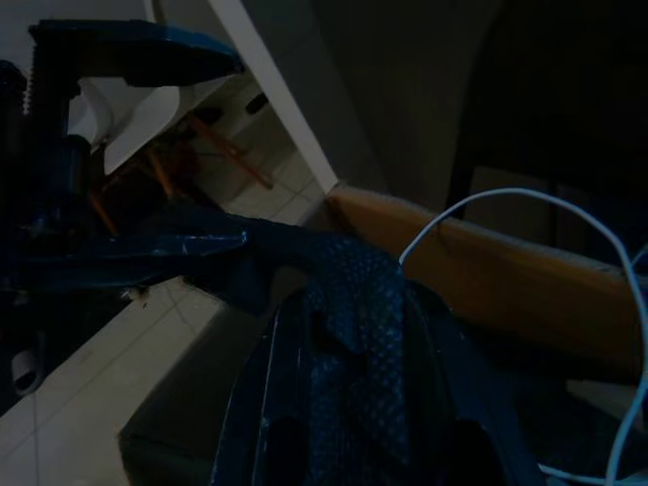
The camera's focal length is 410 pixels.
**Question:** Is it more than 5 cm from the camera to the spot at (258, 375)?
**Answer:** yes

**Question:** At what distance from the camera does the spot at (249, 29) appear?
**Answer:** That's 65.5 cm.

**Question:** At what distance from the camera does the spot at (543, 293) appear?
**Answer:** I'd estimate 31.3 cm.

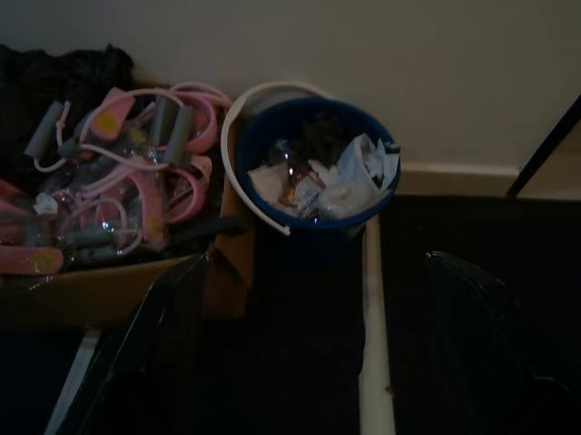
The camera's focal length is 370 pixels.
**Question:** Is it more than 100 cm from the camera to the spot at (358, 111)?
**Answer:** no

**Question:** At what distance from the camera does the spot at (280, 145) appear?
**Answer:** That's 72.9 cm.

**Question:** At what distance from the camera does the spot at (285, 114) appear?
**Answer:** I'd estimate 72.9 cm.

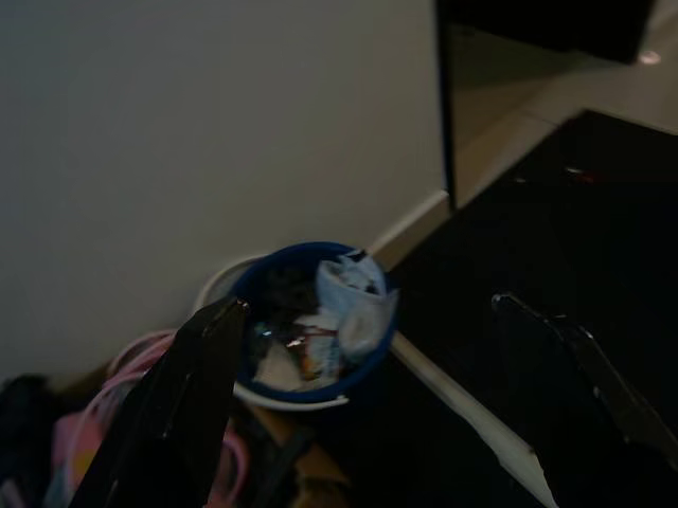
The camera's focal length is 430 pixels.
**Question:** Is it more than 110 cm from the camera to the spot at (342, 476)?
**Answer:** no

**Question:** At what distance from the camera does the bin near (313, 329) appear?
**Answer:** That's 70.3 cm.

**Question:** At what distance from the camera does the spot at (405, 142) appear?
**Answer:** I'd estimate 86.1 cm.

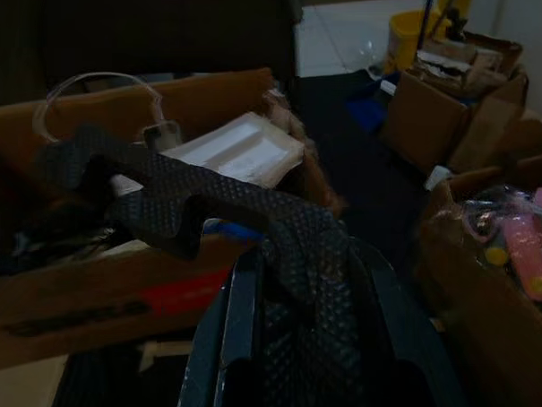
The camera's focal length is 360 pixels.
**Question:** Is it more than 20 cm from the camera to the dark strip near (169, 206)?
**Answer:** no

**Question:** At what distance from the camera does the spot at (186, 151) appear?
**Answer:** That's 43.7 cm.

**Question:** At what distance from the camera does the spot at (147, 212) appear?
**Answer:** I'd estimate 12.0 cm.

